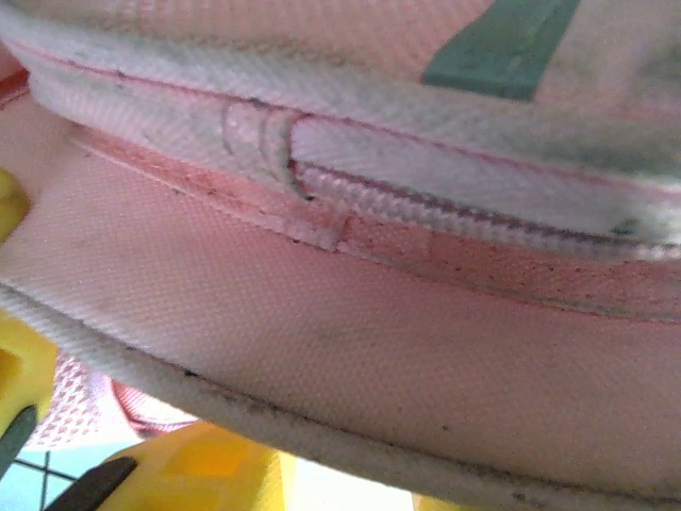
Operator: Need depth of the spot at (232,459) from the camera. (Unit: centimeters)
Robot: about 6.8 cm
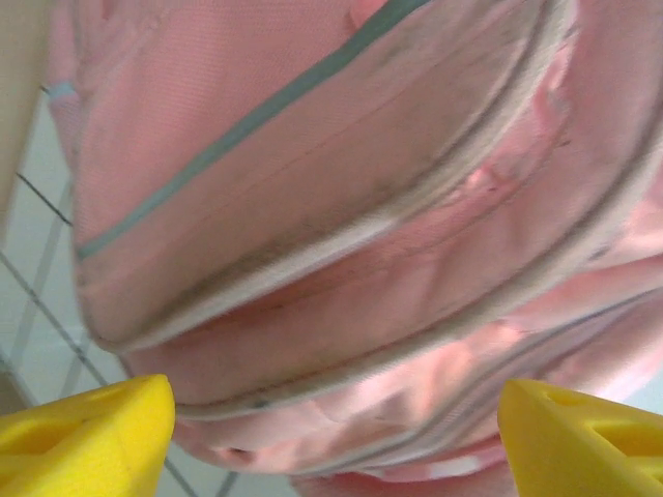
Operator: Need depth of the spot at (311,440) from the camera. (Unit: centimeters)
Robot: about 16.3 cm
